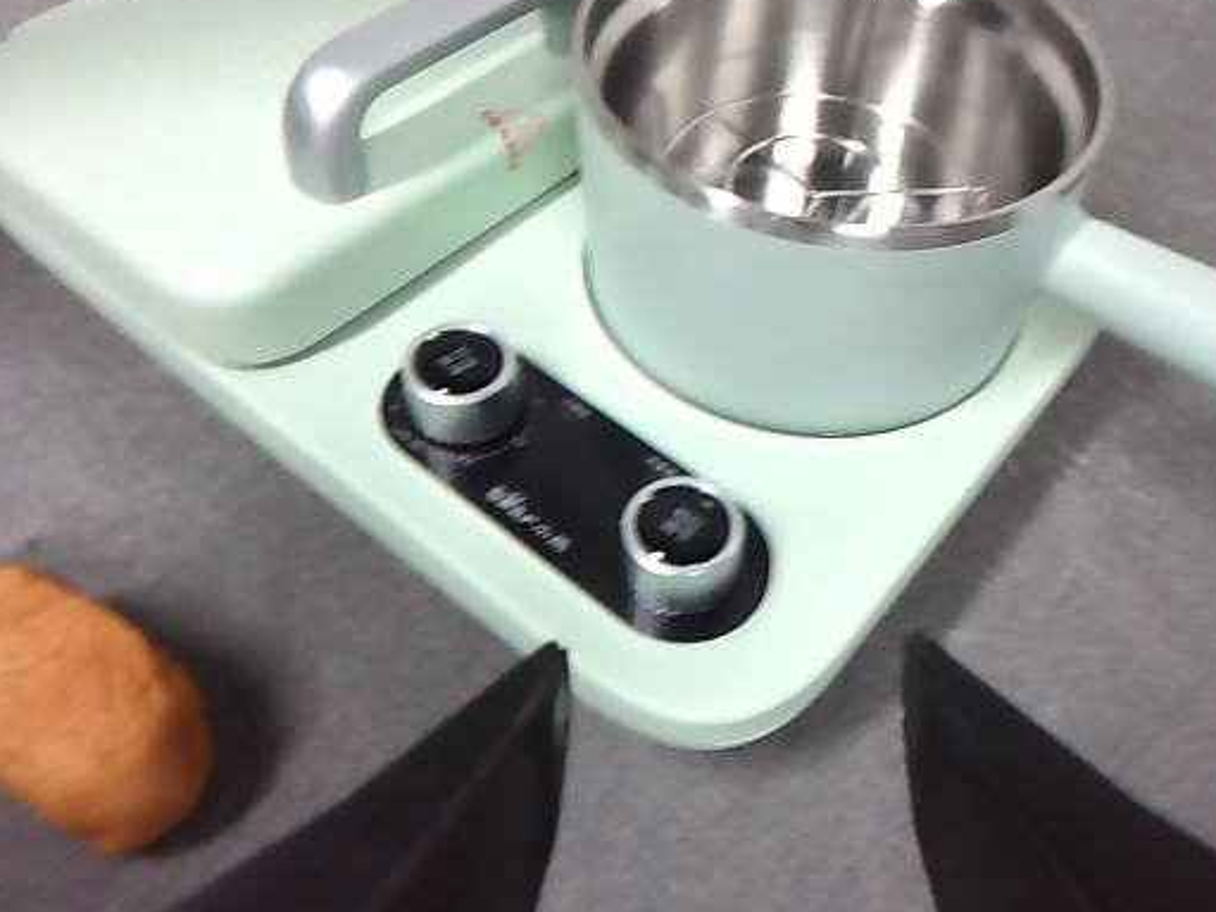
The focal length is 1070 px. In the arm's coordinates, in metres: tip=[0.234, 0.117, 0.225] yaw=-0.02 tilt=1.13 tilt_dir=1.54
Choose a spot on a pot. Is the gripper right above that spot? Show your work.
Pot: at (836, 172)
Going straight down, the gripper lands: below the image
Error right in the image ≈ 0.037 m
Error up in the image ≈ 0.248 m
Image right, in the arm's axes = (cos(yaw), sin(yaw)) = (cos(-0.02), sin(-0.02)) = (1.000, -0.020)
Image up, in the arm's axes = (-sin(yaw), cos(yaw)) = (0.020, 1.000)
Move = error right × image right + error up × image up = 0.037 × (1.000, -0.020) + 0.248 × (0.020, 1.000) = (0.042, 0.247) m
New position = tip + move = (0.234, 0.117) + (0.042, 0.247) = (0.276, 0.364) m
Distance to move = √(0.042² + 0.247²) = 0.251 m
Lined up (within 0.02 m)? 0.251 ≥ 0.02, so no
